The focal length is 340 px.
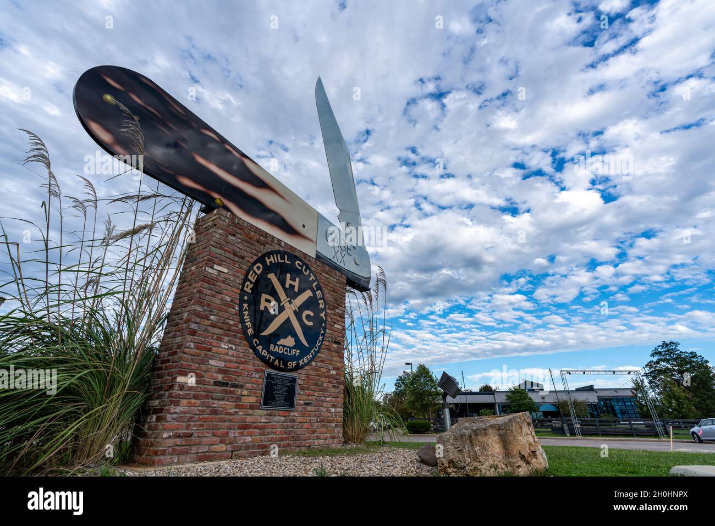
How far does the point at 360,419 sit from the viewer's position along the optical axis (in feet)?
21.2

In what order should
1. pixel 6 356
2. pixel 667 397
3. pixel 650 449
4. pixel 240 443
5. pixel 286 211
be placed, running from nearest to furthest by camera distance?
pixel 6 356
pixel 240 443
pixel 286 211
pixel 650 449
pixel 667 397

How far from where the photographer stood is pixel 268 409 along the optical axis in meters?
4.74

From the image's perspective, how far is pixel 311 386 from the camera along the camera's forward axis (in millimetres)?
5598

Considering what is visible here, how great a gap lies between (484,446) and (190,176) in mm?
4654

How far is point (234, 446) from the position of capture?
4160 mm

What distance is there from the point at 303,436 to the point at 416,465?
1.98 meters

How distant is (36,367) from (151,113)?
3.05 metres

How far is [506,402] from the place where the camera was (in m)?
35.5

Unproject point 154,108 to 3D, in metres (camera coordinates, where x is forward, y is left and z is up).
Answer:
(4.25, 2.55, 1.94)

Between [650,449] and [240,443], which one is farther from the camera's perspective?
[650,449]

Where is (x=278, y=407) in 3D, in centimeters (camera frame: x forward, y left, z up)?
(491, 114, -209)

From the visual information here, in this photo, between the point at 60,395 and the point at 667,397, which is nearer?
the point at 60,395

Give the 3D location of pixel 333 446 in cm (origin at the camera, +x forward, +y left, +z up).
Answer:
(574, 40, -310)

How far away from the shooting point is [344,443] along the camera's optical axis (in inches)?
243

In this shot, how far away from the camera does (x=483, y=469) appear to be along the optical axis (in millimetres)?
3240

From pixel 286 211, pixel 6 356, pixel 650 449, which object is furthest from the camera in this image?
pixel 650 449

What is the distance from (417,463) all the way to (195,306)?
3.29 m

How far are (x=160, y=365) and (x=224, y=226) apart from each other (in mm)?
1881

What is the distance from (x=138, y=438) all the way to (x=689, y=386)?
4718 centimetres

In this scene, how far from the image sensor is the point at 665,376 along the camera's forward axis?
98.6ft

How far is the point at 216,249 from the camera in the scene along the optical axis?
446 cm

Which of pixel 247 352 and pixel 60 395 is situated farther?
pixel 247 352
